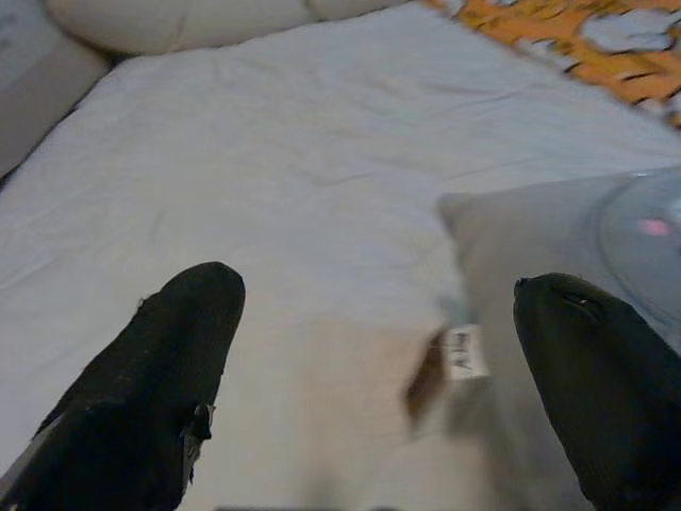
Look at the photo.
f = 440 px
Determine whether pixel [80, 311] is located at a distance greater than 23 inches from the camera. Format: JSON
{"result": false}
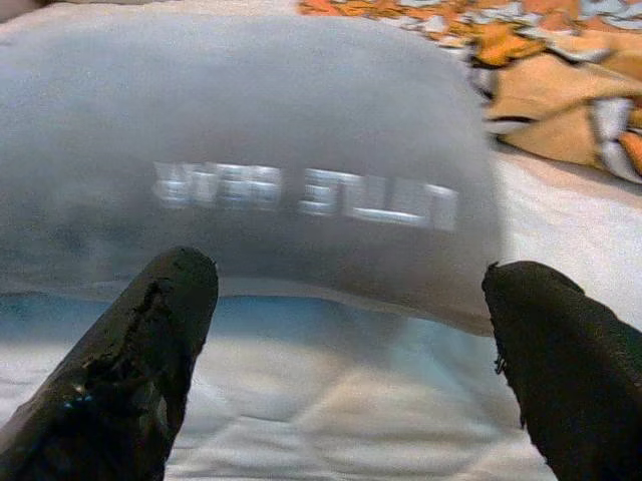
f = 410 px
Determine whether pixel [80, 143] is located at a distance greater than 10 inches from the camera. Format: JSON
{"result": false}
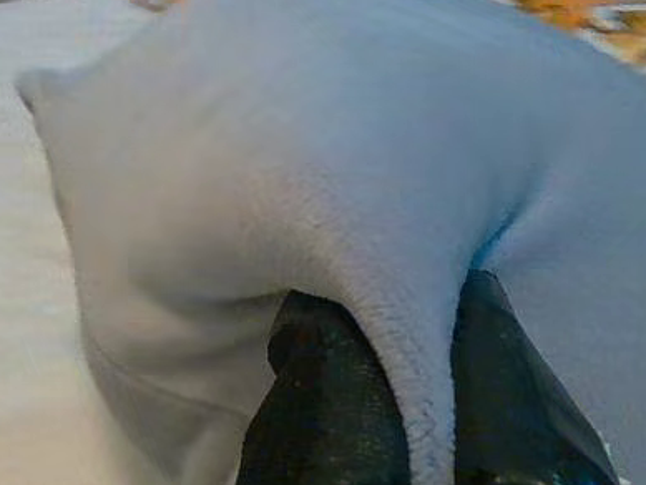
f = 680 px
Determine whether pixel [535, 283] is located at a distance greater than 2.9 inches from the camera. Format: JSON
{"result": true}
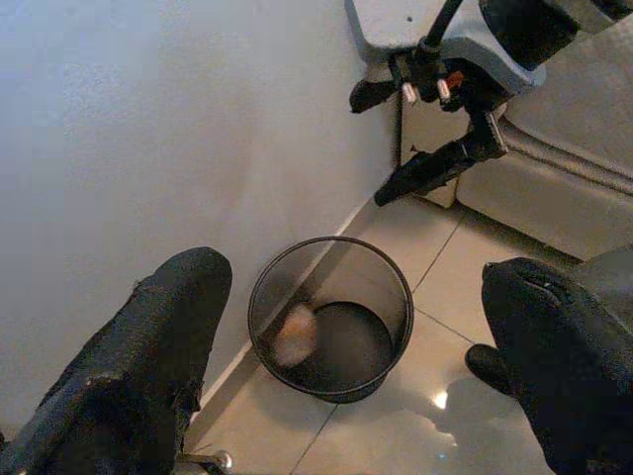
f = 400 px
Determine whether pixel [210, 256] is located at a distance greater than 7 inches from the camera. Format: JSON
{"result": false}
